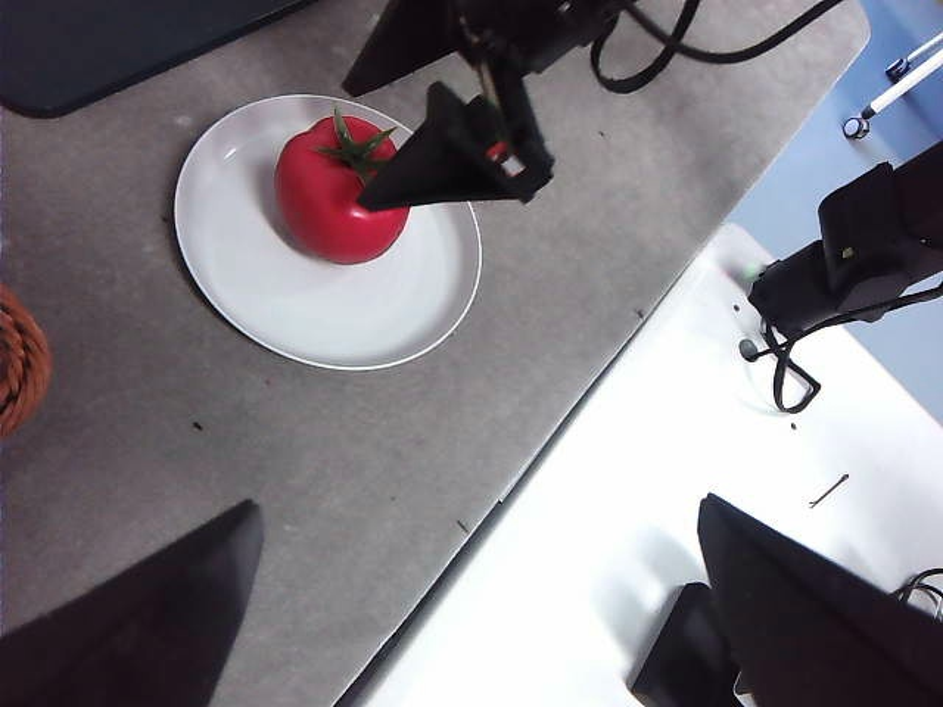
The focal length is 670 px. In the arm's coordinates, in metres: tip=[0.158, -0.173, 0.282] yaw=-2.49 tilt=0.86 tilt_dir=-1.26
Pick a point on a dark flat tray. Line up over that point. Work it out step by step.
Dark flat tray: pixel (89, 44)
Where the gripper would land: (304, 617)
Gap right in the picture ~ -0.161 m
Gap up in the picture ~ 0.310 m
Picture right, in the arm's axes = (cos(yaw), sin(yaw)) = (cos(-2.49), sin(-2.49)) = (-0.795, -0.606)
Picture up, in the arm's axes = (-sin(yaw), cos(yaw)) = (0.606, -0.795)
Move = gap right * picture right + gap up * picture up = -0.161 * (-0.795, -0.606) + 0.310 * (0.606, -0.795) = (0.316, -0.149) m
Target = tip + move = (0.158, -0.173) + (0.316, -0.149) = (0.474, -0.322) m
Distance to move = sqrt(0.316**2 + (-0.149)**2) = 0.349 m
Lined up to begin with (within 0.02 m)? 0.349 >= 0.02, so no
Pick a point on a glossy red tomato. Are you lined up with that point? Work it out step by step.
Glossy red tomato: pixel (339, 192)
Where the gripper would land: (304, 617)
Gap right in the picture ~ -0.013 m (measured parallel to the ground, though from here the point appears right of the landing spot)
Gap up in the picture ~ 0.212 m
Picture right, in the arm's axes = (cos(yaw), sin(yaw)) = (cos(-2.49), sin(-2.49)) = (-0.795, -0.606)
Picture up, in the arm's axes = (-sin(yaw), cos(yaw)) = (0.606, -0.795)
Move = gap right * picture right + gap up * picture up = -0.013 * (-0.795, -0.606) + 0.212 * (0.606, -0.795) = (0.139, -0.161) m
Target = tip + move = (0.158, -0.173) + (0.139, -0.161) = (0.297, -0.334) m
Distance to move = sqrt(0.139**2 + (-0.161)**2) = 0.213 m
Lined up (within 0.02 m)? 0.213 >= 0.02, so no
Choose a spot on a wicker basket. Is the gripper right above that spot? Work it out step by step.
Wicker basket: pixel (13, 361)
Where the gripper would land: (304, 617)
Gap right in the picture ~ -0.136 m
Gap up in the picture ~ 0.091 m
Picture right, in the arm's axes = (cos(yaw), sin(yaw)) = (cos(-2.49), sin(-2.49)) = (-0.795, -0.606)
Picture up, in the arm's axes = (-sin(yaw), cos(yaw)) = (0.606, -0.795)
Move = gap right * picture right + gap up * picture up = -0.136 * (-0.795, -0.606) + 0.091 * (0.606, -0.795) = (0.163, 0.010) m
Target = tip + move = (0.158, -0.173) + (0.163, 0.010) = (0.321, -0.163) m
Distance to move = sqrt(0.163**2 + 0.010**2) = 0.163 m
Lined up (within 0.02 m)? 0.163 >= 0.02, so no
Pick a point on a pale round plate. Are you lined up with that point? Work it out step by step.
Pale round plate: pixel (324, 301)
Where the gripper would land: (304, 617)
Gap right in the picture ~ -0.008 m (measured parallel to the ground, though from here the point appears right of the landing spot)
Gap up in the picture ~ 0.177 m
Picture right, in the arm's axes = (cos(yaw), sin(yaw)) = (cos(-2.49), sin(-2.49)) = (-0.795, -0.606)
Picture up, in the arm's axes = (-sin(yaw), cos(yaw)) = (0.606, -0.795)
Move = gap right * picture right + gap up * picture up = -0.008 * (-0.795, -0.606) + 0.177 * (0.606, -0.795) = (0.114, -0.136) m
Target = tip + move = (0.158, -0.173) + (0.114, -0.136) = (0.272, -0.309) m
Distance to move = sqrt(0.114**2 + (-0.136)**2) = 0.177 m
Lined up (within 0.02 m)? 0.177 >= 0.02, so no
